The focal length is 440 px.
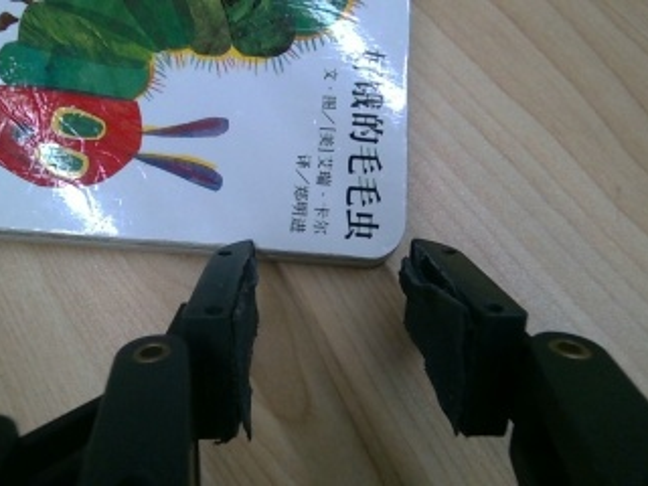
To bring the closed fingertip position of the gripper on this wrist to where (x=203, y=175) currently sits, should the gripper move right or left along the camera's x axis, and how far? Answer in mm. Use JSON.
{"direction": "left", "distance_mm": 32}

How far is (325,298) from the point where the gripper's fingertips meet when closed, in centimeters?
0.8

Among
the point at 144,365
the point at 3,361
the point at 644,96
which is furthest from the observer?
the point at 644,96

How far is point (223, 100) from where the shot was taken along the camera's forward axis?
0.115 meters

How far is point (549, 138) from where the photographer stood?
0.126 m

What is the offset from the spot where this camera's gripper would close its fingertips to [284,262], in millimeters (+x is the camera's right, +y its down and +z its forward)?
(-12, -2, 0)

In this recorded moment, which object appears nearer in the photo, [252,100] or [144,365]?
[144,365]

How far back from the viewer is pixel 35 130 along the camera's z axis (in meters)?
0.109

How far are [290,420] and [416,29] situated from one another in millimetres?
115

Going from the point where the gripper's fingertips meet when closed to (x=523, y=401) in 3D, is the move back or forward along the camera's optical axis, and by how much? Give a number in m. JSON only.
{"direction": "back", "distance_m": 0.046}

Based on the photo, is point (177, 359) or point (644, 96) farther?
point (644, 96)

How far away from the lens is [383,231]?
11.0 centimetres

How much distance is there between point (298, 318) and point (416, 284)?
0.120 feet

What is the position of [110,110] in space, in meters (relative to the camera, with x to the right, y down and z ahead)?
(-0.056, -0.035, 0.112)

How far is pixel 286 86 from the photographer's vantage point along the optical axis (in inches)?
4.64

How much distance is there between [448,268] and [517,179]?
0.056 m

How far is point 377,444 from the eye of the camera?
0.104 metres

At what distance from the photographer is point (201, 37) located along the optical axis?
0.390 ft

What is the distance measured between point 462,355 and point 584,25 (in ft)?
0.395

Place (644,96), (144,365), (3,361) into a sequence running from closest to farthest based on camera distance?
1. (144,365)
2. (3,361)
3. (644,96)

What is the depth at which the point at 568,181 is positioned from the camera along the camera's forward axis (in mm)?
124

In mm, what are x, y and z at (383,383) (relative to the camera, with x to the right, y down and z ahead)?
(14, 34, 107)

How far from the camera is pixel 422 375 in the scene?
4.28 inches

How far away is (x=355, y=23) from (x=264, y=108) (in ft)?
0.122

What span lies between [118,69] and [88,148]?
0.077 ft

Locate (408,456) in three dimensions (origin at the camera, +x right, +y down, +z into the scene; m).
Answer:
(0.019, 0.050, 0.104)

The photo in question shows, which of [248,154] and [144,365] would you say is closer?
[144,365]
